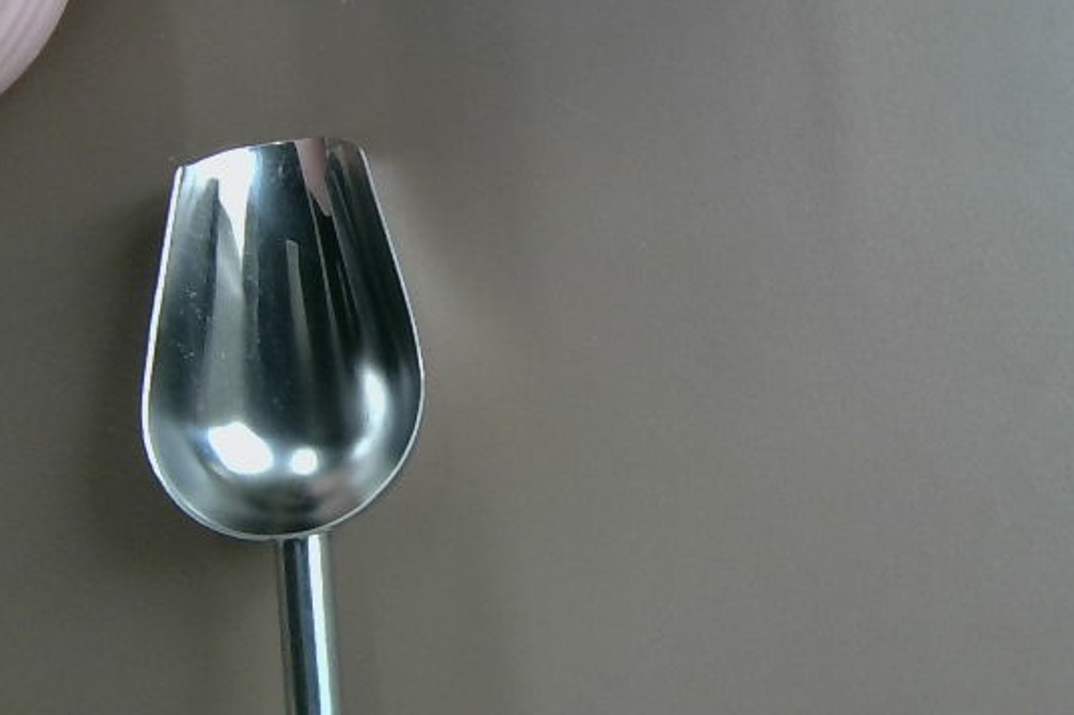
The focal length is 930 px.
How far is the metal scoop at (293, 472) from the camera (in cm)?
31.3
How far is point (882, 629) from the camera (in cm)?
34.4
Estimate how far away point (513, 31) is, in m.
0.348
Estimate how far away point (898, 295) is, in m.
0.344
